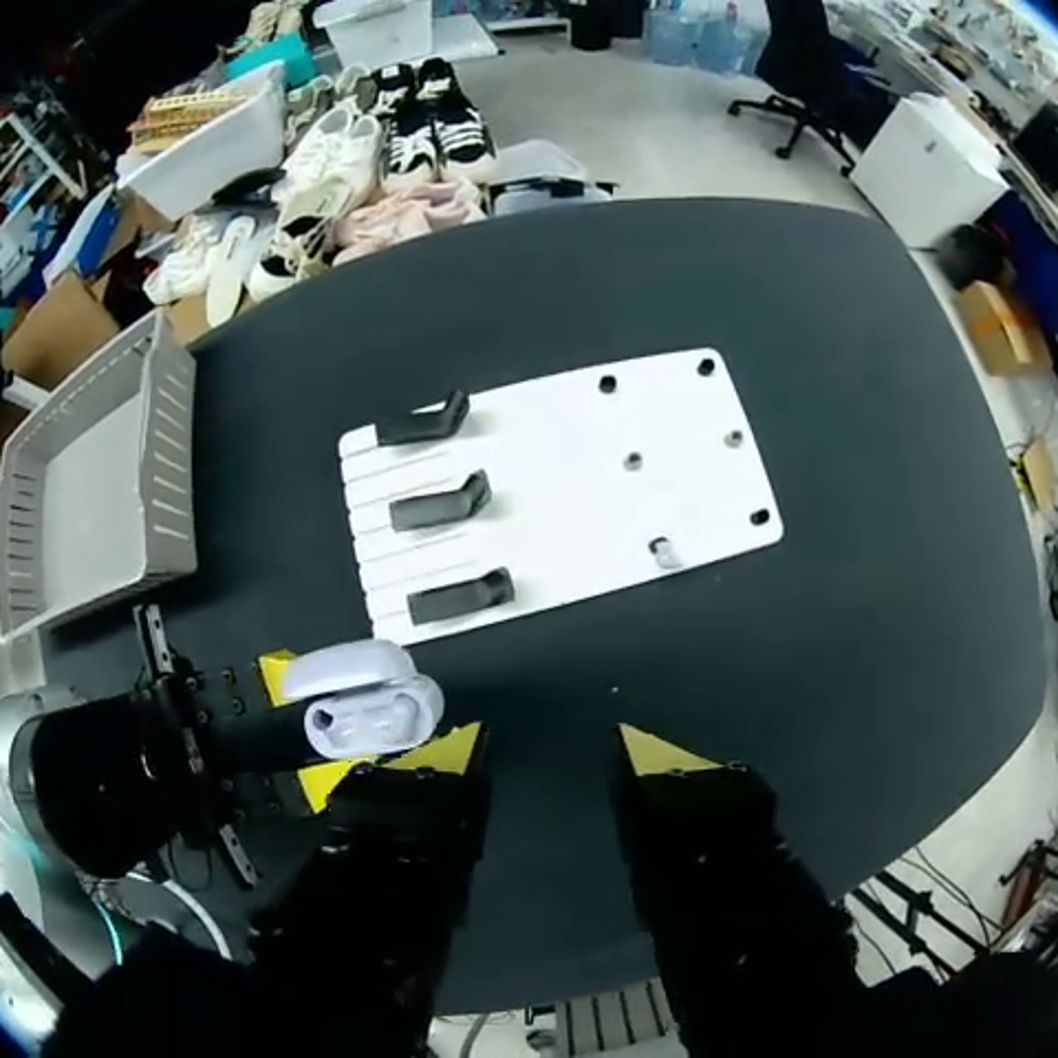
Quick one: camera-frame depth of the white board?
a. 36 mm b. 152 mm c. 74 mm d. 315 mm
d
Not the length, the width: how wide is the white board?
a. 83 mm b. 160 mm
b
